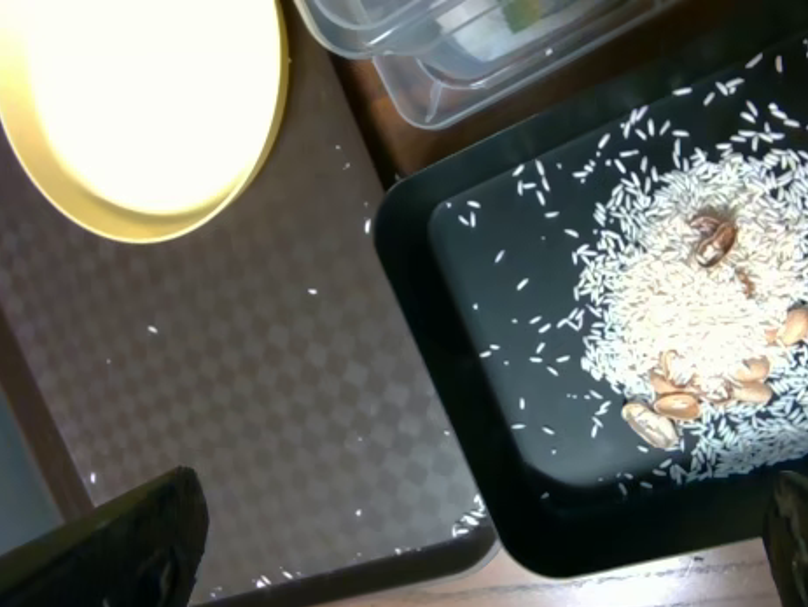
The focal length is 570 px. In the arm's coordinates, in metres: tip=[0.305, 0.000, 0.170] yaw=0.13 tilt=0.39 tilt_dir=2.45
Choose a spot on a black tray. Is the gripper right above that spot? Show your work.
Black tray: pixel (581, 532)
Spot straight below the gripper: (581, 332)
Offset right in the picture: about 0.004 m
Offset up in the picture: about -0.097 m
Picture right, in the arm's axes = (cos(yaw), sin(yaw)) = (cos(0.13), sin(0.13)) = (0.992, 0.130)
Picture up, in the arm's axes = (-sin(yaw), cos(yaw)) = (-0.130, 0.992)
Move = offset right * picture right + offset up * picture up = 0.004 * (0.992, 0.130) + (-0.097) * (-0.130, 0.992) = (0.017, -0.096) m
Goal = tip + move = (0.305, 0.000) + (0.017, -0.096) = (0.322, -0.096) m
Length of the move = sqrt(0.017^2 + (-0.096)^2) = 0.097 m
Lined up (within 0.02 m)? 0.097 >= 0.02, so no
